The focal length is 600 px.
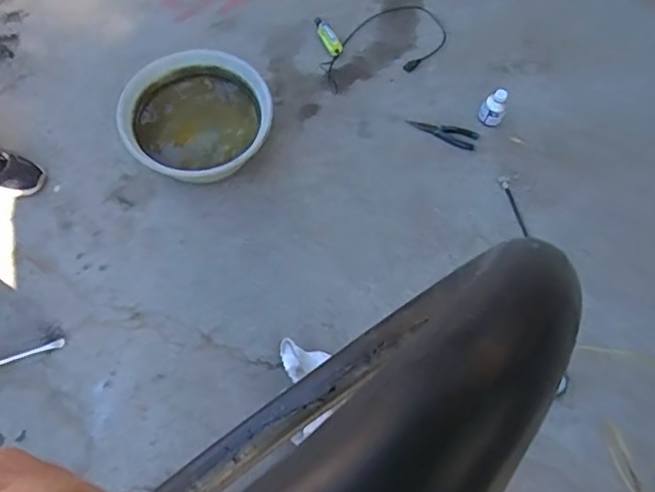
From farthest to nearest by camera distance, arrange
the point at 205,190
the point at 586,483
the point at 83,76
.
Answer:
the point at 83,76, the point at 205,190, the point at 586,483

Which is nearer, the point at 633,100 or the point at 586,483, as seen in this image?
the point at 586,483

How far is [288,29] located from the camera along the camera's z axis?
5.403 ft

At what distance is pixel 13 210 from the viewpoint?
141.2cm

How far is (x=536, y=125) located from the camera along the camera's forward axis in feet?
5.28

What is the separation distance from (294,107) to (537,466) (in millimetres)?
1024

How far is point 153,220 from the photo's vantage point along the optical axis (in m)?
1.45

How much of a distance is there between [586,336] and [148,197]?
3.869 ft

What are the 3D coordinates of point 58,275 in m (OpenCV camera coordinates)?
(-0.634, 0.068, 1.373)

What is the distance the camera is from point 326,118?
1.57m

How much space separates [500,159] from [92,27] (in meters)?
1.22

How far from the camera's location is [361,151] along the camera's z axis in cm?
155.2

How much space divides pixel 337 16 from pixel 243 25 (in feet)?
0.88

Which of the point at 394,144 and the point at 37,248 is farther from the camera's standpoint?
the point at 394,144

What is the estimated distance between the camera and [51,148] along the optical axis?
154.2 centimetres

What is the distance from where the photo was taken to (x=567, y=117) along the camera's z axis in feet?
5.26

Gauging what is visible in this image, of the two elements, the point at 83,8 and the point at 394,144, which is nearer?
the point at 394,144

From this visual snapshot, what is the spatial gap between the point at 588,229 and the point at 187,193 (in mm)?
1019

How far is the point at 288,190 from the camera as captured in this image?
1504 mm

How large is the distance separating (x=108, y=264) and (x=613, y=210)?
1245 millimetres

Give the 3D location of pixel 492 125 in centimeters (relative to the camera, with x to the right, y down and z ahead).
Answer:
(42.4, -31.1, 155.6)

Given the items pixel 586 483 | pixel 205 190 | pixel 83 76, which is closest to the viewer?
pixel 586 483

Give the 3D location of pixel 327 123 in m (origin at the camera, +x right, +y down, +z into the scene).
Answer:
(0.000, -0.323, 1.565)
